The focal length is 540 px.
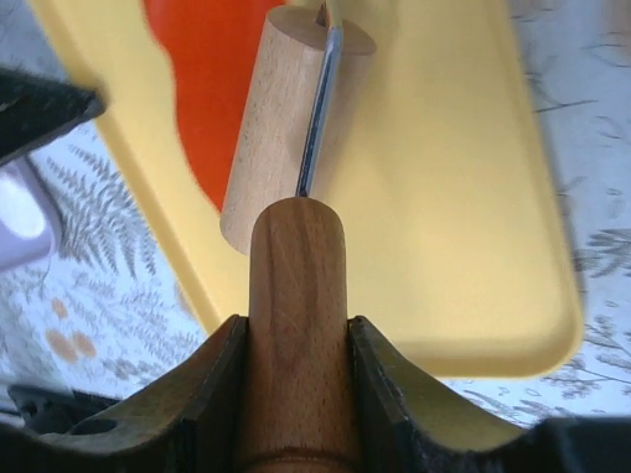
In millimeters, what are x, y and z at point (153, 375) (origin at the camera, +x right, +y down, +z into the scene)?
(-133, 114, 430)

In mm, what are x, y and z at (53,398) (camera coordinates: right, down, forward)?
(-272, 168, 540)

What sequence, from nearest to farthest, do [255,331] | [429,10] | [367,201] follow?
[255,331], [429,10], [367,201]

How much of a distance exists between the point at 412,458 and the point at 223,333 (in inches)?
2.64

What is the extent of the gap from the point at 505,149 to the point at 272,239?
4.45 inches

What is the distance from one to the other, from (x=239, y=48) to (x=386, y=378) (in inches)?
7.56

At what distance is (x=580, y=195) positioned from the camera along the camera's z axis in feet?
0.684

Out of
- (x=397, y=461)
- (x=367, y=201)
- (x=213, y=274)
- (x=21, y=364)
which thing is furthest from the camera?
(x=21, y=364)

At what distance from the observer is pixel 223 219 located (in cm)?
22.6

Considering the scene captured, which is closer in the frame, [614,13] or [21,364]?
[614,13]

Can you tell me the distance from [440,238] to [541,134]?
2.44 inches

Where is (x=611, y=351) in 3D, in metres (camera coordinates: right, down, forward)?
(0.128, 0.050, 0.232)

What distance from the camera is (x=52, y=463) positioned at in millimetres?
42

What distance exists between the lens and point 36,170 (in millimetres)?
373

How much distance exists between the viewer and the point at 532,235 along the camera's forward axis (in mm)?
222

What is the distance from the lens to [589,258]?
21.8 centimetres

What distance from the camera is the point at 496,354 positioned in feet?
0.843

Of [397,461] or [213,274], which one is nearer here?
[397,461]

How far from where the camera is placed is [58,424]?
1.717 ft

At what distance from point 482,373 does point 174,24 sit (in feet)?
0.738

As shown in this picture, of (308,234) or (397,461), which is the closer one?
(397,461)

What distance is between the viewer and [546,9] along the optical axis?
0.186 metres

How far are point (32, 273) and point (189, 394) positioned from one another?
1.379 feet
